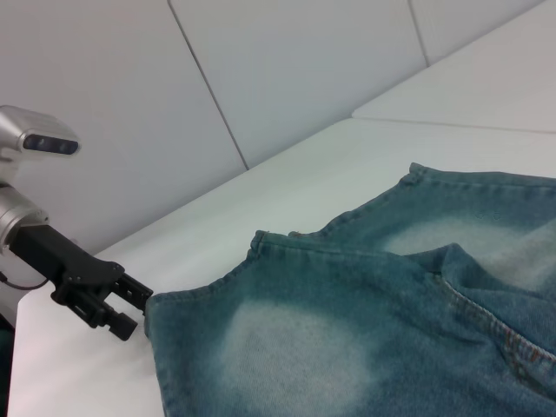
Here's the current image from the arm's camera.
Question: Compare the white wall at [261, 70] with the surface at [240, 285]: which one is closer to the camera?
A: the surface at [240, 285] B: the white wall at [261, 70]
Answer: A

Question: What's the depth to the surface at [364, 103]?
A: 213.1 inches B: 65.9 inches C: 118.5 inches D: 36.6 inches
Answer: D

Question: Find the depth of the surface at [178, 89].
A: 31.1 inches B: 68.2 inches
Answer: A

